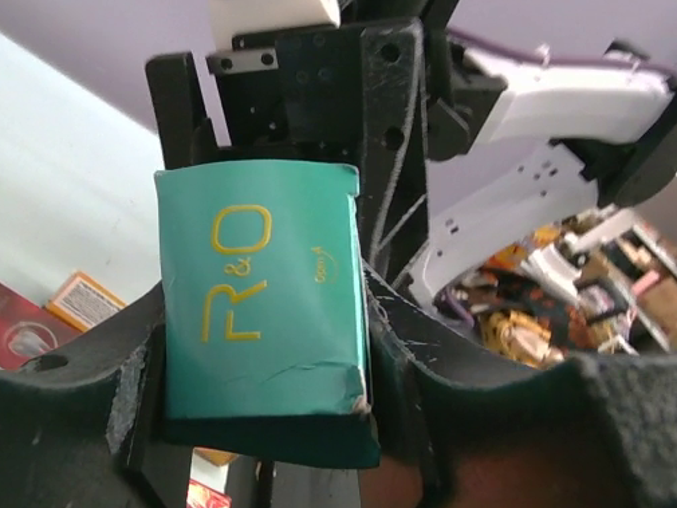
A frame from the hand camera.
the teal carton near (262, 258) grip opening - 3.8 centimeters.
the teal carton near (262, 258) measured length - 5.6 centimeters.
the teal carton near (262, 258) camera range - 9.8 centimeters.
